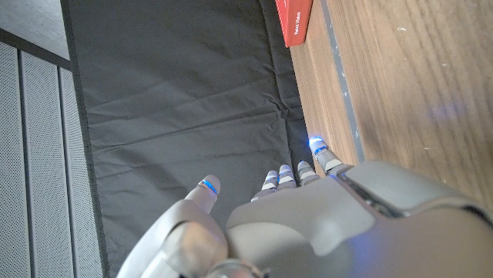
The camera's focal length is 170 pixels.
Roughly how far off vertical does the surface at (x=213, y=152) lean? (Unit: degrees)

2°.

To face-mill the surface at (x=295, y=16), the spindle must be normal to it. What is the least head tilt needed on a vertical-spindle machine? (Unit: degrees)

79°.

